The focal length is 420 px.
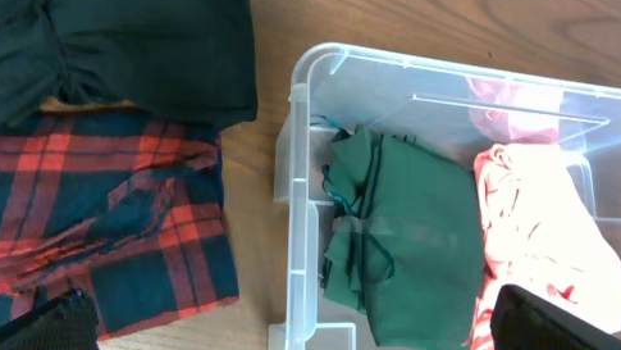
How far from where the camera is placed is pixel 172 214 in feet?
1.015

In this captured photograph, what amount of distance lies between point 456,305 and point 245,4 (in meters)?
0.301

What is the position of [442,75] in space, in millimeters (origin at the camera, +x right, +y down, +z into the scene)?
(89, -68, 284)

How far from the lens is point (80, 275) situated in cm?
28.1

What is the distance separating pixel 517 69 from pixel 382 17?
17.0 cm

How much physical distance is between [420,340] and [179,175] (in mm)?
222

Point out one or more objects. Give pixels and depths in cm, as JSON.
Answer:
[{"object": "green garment", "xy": [411, 249], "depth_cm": 33.3}, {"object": "red plaid shirt", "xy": [41, 237], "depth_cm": 27.3}]

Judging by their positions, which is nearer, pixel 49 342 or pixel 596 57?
pixel 49 342

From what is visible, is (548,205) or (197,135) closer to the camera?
(197,135)

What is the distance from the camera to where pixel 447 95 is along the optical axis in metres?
0.316

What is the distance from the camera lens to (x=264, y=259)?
360mm

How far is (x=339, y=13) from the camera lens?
41.8cm

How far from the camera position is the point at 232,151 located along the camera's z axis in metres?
0.365

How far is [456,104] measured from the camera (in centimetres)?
33.0

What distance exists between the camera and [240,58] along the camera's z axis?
336mm

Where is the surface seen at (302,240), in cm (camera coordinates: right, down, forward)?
(-0.5, 3.6, 23.3)

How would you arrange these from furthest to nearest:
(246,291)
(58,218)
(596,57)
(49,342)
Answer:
(596,57)
(246,291)
(58,218)
(49,342)

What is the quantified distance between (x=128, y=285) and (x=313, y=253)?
6.00 inches
